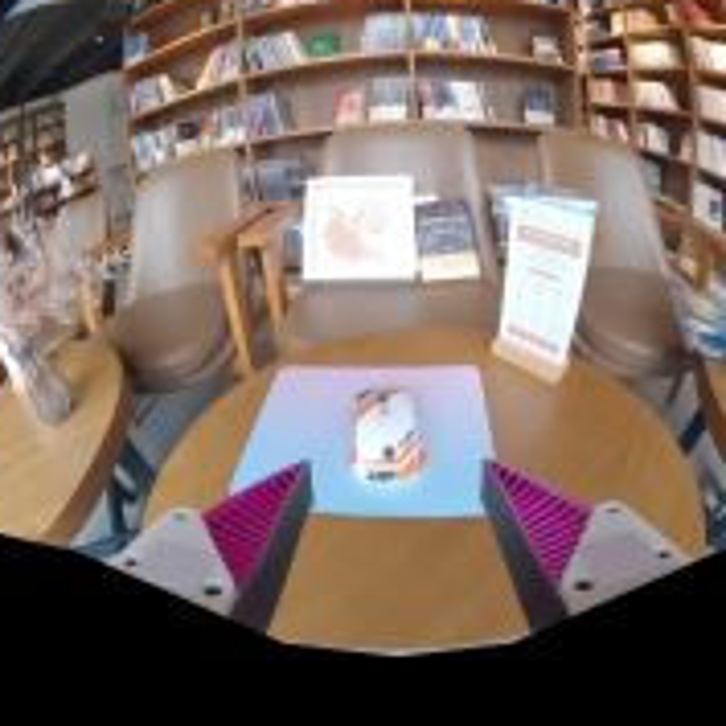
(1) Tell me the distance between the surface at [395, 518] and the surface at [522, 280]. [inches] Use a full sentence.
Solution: A string stretched from the surface at [395, 518] to the surface at [522, 280] would measure 12.0 inches.
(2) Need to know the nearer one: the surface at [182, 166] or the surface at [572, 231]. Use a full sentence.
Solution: Of the surface at [182, 166] and the surface at [572, 231], the lower depth value goes to the surface at [572, 231].
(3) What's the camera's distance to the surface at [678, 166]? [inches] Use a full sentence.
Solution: From where the picture was taken, the surface at [678, 166] is about 60.3 inches away.
